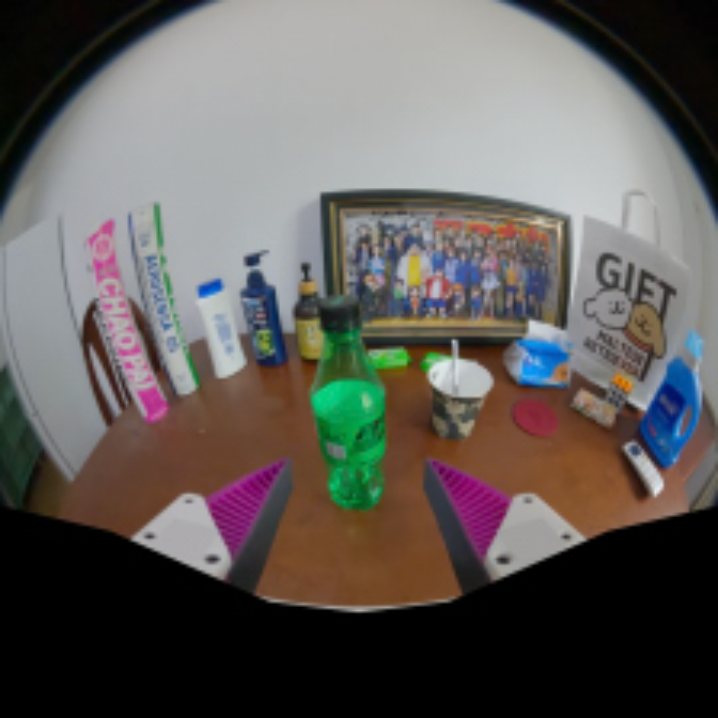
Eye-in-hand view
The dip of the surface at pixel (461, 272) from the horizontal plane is 78 deg.
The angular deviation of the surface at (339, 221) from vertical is 4 deg.
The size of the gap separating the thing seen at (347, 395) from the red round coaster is 25.8 centimetres.
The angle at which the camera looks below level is 31 deg.
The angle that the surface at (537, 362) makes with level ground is 70 deg.
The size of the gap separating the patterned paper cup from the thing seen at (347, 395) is 12.5 centimetres.
